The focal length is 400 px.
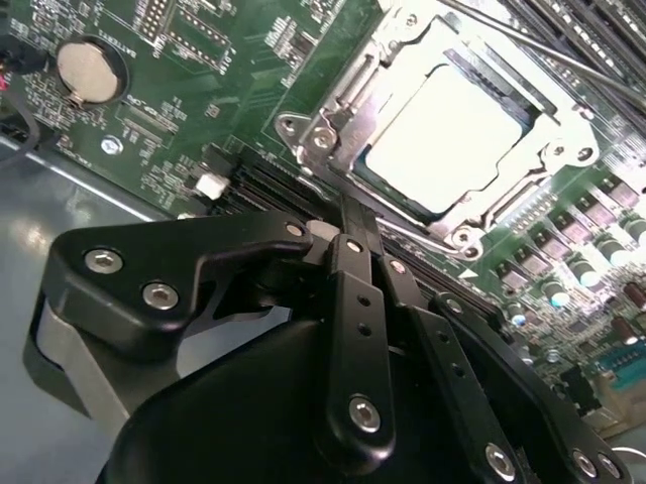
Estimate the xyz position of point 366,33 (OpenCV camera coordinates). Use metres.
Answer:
(0.015, -0.068, 0.130)

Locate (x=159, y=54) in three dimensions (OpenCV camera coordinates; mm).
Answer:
(-56, -65, 138)

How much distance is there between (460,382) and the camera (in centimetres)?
8.0

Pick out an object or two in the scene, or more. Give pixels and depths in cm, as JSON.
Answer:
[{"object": "green board", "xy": [171, 111], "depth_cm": 14.9}]

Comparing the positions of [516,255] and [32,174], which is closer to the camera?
[32,174]

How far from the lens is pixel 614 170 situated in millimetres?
152

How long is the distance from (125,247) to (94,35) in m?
0.101

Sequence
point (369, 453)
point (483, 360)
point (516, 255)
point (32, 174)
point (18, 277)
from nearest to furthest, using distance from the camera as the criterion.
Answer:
point (369, 453), point (483, 360), point (32, 174), point (516, 255), point (18, 277)

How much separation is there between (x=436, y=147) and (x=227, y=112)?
7.7cm

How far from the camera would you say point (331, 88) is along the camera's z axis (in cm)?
13.9

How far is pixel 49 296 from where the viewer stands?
0.068 metres

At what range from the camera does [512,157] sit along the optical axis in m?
0.144

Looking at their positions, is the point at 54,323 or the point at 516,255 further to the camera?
the point at 516,255

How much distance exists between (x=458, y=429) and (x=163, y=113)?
14.1cm

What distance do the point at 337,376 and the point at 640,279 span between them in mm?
182

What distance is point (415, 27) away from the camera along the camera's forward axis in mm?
124

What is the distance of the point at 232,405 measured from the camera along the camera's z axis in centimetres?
6.2

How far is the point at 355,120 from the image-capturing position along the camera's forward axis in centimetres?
14.0
